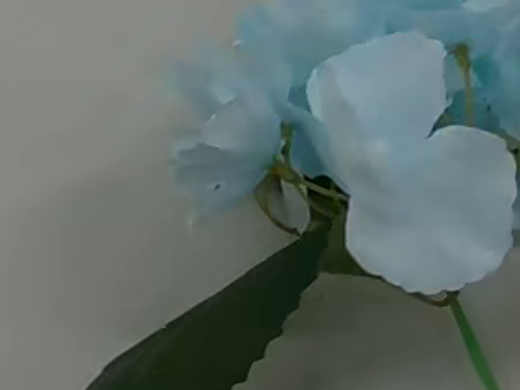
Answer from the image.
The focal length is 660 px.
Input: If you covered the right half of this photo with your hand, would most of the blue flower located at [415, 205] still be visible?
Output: No
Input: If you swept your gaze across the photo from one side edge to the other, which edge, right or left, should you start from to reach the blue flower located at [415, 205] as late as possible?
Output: Left
